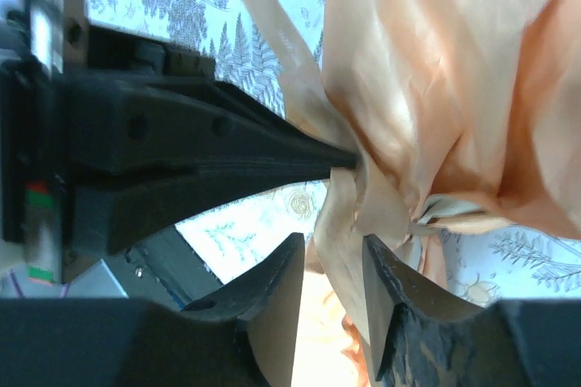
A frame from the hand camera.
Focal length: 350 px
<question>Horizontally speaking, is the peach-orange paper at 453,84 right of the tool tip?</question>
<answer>yes</answer>
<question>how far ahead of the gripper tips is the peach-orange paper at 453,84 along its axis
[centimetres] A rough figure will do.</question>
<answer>Something like 5 centimetres.</answer>
